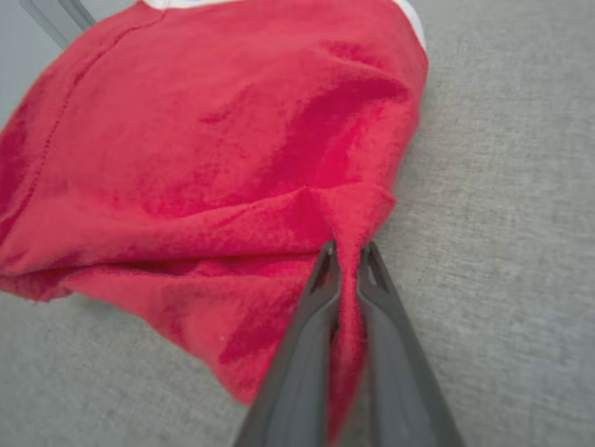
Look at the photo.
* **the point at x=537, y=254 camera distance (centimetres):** 9
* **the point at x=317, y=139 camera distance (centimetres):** 12
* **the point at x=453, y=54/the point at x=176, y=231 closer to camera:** point at x=176, y=231
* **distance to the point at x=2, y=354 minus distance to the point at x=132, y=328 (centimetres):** 3
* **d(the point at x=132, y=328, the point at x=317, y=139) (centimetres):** 11
